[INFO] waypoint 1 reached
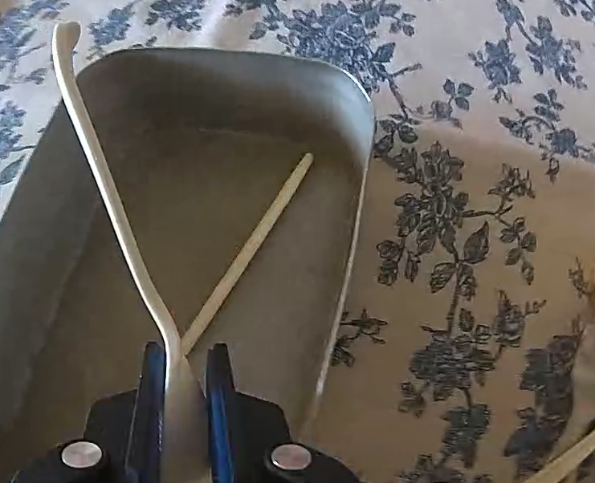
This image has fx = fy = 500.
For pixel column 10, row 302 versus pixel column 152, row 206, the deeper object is pixel column 152, row 206.
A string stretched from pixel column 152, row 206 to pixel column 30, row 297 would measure 7 centimeters.
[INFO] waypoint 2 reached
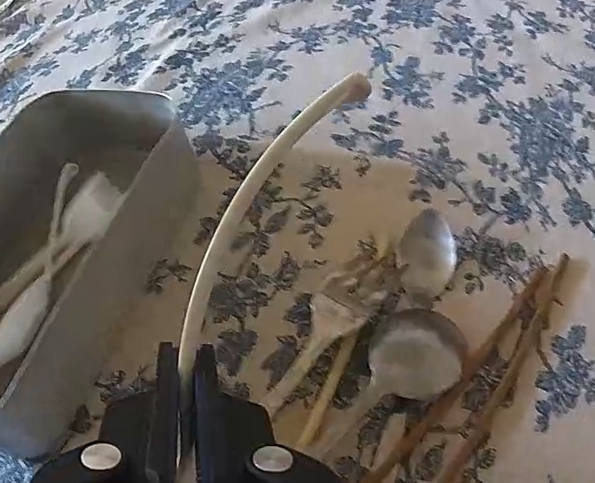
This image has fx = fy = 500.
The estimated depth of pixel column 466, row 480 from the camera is 18 centimeters.
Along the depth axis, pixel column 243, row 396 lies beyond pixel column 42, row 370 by 3 centimeters.
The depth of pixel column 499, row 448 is 19 centimeters.
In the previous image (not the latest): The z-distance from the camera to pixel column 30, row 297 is 17 centimeters.
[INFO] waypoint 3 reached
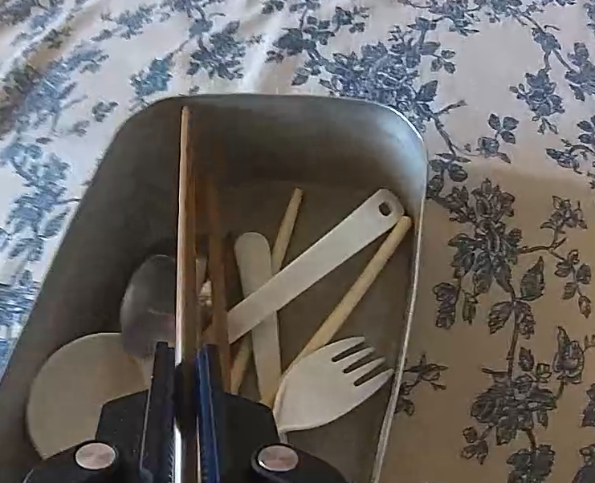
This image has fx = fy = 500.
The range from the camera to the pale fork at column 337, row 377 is 16 centimeters.
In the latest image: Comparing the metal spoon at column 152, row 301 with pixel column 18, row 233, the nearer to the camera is the metal spoon at column 152, row 301.
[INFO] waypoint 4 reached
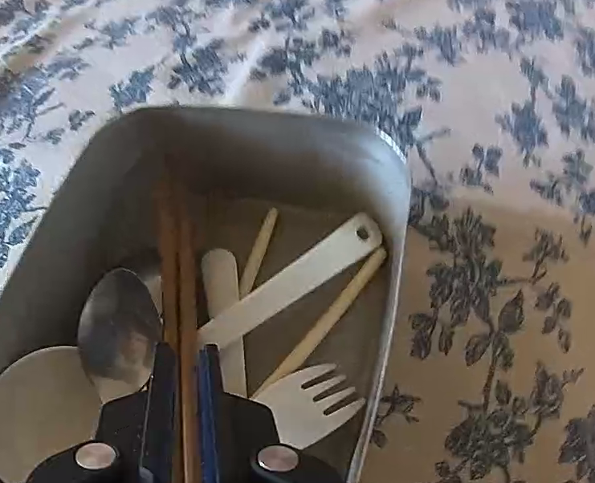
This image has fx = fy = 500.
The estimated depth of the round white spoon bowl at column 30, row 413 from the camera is 14 centimeters.
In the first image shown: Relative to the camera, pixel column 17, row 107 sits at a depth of 25 centimeters.
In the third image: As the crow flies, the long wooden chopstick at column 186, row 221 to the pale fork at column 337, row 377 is 7 centimeters.
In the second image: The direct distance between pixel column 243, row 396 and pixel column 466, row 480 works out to 11 centimeters.
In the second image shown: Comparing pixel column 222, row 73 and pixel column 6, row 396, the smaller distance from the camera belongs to pixel column 6, row 396.
